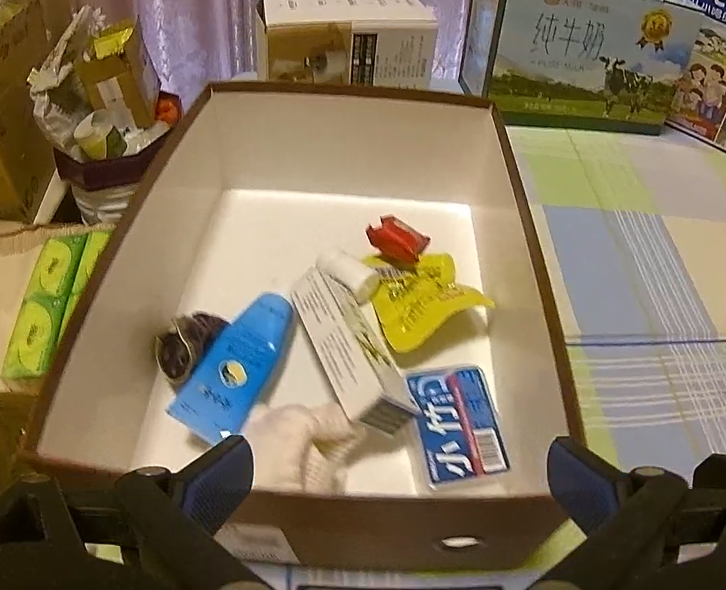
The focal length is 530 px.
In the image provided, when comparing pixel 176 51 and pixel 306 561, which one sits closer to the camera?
pixel 306 561

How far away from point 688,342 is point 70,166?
1.034m

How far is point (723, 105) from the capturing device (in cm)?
56.3

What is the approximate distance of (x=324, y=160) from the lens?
17.54 inches

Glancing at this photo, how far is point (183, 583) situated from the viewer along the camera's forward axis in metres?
0.062

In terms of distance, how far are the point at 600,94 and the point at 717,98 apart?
0.645ft

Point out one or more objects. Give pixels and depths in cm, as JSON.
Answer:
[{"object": "yellow pouch", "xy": [426, 308], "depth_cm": 35.3}, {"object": "blue tube", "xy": [238, 372], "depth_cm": 31.5}]

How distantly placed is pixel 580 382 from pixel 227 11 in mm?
1379

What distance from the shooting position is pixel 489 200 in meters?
0.394

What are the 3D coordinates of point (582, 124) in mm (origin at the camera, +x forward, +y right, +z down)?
(587, 265, -213)

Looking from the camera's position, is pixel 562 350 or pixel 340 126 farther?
pixel 340 126

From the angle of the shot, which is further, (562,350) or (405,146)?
(405,146)

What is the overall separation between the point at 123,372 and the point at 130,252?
0.069 metres

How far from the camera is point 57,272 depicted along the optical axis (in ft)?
2.093

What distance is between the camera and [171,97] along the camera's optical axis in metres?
1.046

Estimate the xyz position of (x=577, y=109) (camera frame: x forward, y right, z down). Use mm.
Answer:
(570, 253, -225)

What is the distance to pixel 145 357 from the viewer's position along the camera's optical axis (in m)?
0.316

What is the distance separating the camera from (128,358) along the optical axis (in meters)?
0.290
